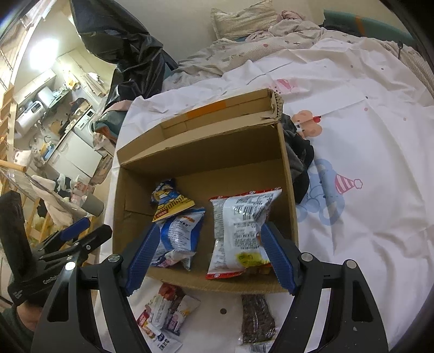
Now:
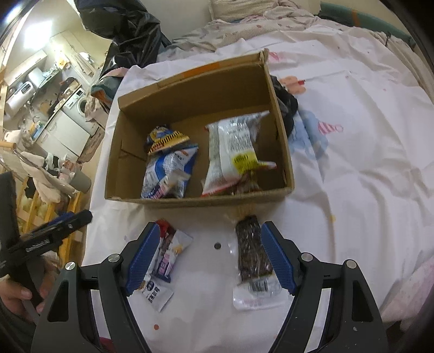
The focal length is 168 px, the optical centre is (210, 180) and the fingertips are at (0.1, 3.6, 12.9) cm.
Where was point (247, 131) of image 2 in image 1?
[253, 228]
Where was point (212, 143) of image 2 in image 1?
[217, 226]
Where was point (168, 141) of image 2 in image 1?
[172, 207]
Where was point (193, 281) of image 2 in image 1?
[200, 339]
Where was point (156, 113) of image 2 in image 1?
[160, 170]
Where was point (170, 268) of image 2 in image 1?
[179, 325]
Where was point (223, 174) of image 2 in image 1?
[227, 265]
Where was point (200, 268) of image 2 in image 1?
[206, 329]
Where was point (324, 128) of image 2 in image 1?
[342, 184]
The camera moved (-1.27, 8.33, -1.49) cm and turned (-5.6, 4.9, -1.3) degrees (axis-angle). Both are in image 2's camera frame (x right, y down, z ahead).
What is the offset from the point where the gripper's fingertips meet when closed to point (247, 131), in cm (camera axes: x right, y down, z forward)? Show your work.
Same point in image 1: (253, 228)
Lens distortion: small
Corrected for the turn = (253, 228) rotated by (5.6, -4.9, 1.3) degrees = (236, 211)
Parallax in y = 211 − 131 = 80 px
Pixels from centre = 211 − 180 = 31 px
Depth = (focal length × move down − pixels from centre × move ahead) / parallax = (168 × 8.33 − 31 × (-1.49)) / 80 = (1399.44 − (-46.19)) / 80 = 1445.63 / 80 = 18.1 cm
Right of the camera ≈ 4.2 cm
Down from the camera ≈ -5.5 cm
Offset = (right, down, depth) − fingertips = (4.2, -5.5, 18.1) − (0.1, 3.6, 12.9) = (4.1, -9.1, 5.2) cm
Between the fingers? no
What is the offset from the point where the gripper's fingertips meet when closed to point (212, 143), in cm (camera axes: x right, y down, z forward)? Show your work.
Same point in image 1: (217, 226)
Lens distortion: small
Corrected for the turn = (217, 226) rotated by (5.6, -4.9, 1.3) degrees = (202, 209)
Parallax in y = 209 − 143 = 66 px
Pixels from centre = 209 − 180 = 29 px
Depth = (focal length × move down − pixels from centre × move ahead) / parallax = (168 × 8.33 − 29 × (-1.49)) / 66 = (1399.44 − (-43.21)) / 66 = 1442.65 / 66 = 21.9 cm
Right of the camera = (x − centre x) × depth / focal length = (212 − 210) × 21.9 / 168 = 0.3 cm
Down from the camera = (y − centre y) × depth / focal length = (143 − 180) × 21.9 / 168 = -4.8 cm
Offset = (right, down, depth) − fingertips = (0.3, -4.8, 21.9) − (0.1, 3.6, 12.9) = (0.2, -8.4, 9.0) cm
Between the fingers? no
